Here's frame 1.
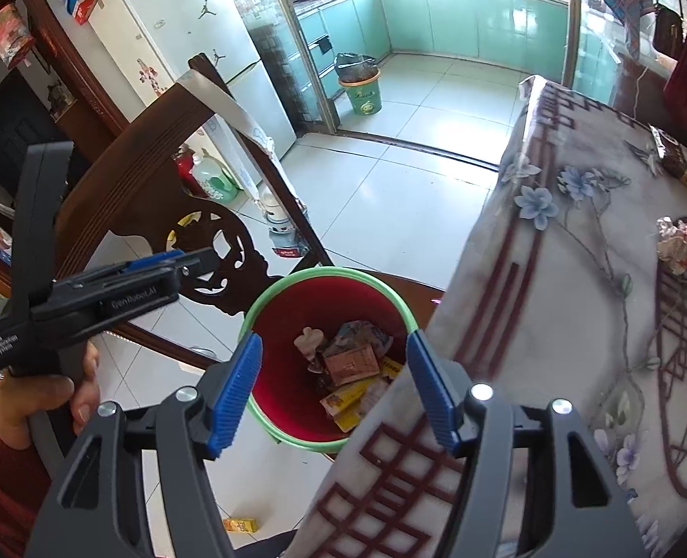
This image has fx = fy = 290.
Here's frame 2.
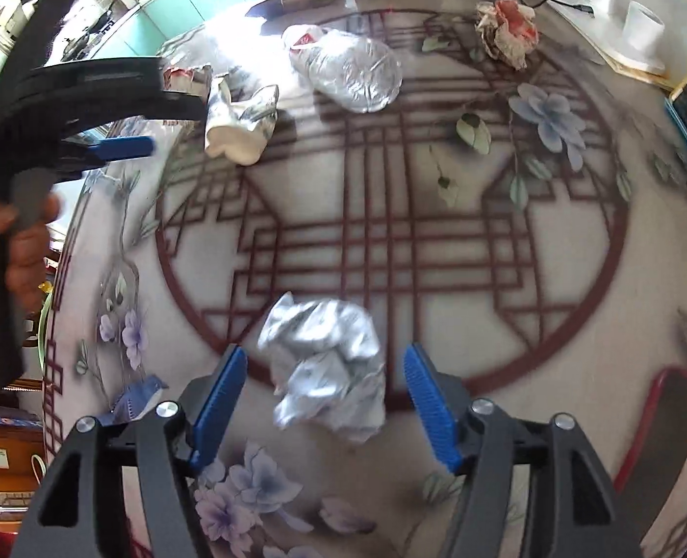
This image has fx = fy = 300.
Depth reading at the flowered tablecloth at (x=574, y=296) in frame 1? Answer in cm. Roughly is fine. 23
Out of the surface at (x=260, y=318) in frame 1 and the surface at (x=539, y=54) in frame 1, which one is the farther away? surface at (x=539, y=54) in frame 1
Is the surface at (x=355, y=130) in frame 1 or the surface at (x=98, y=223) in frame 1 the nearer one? surface at (x=98, y=223) in frame 1
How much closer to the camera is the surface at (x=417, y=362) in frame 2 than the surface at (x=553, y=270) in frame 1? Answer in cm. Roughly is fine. 14
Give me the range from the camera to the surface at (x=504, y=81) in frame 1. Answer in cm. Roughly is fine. 156
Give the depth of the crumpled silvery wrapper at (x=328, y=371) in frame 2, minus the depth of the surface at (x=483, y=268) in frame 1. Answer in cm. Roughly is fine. -16
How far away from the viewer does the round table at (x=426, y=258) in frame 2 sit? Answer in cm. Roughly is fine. 18
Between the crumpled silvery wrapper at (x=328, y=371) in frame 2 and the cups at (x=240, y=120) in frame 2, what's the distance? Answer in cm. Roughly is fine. 19
